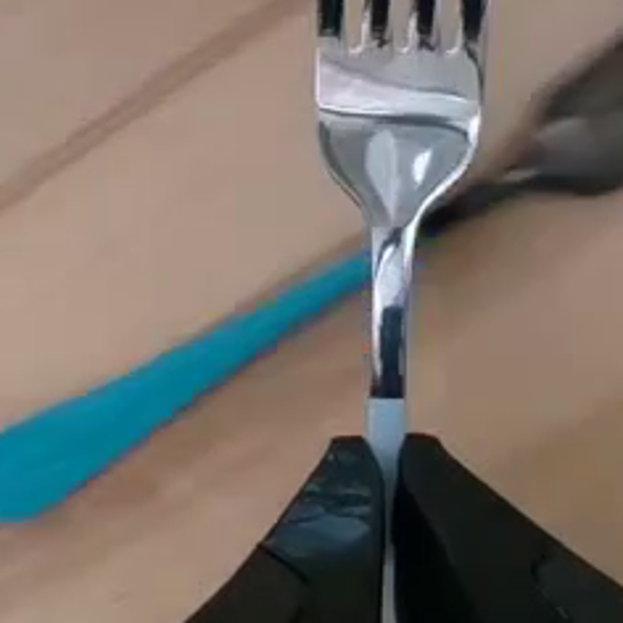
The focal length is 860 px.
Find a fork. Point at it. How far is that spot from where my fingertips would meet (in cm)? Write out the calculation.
Where the fingertips would meet: pixel (363, 481), depth ~ 11.0 cm
Fork: pixel (397, 83), depth ~ 10.8 cm
Forward = object depth - fingertip depth = 10.8 - 11.0 = -0.2 cm
Right of the fingertips ~ 0.4 cm
Down from the fingertips ~ -5.0 cm
Total distance = sqrt(forward**2 + right**2 + down**2) = sqrt((-0.2)**2 + 0.4**2 + (-5.0)**2) = 5.0 cm
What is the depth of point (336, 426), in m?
0.164
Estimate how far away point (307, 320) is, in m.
0.166
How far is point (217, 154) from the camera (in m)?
0.172
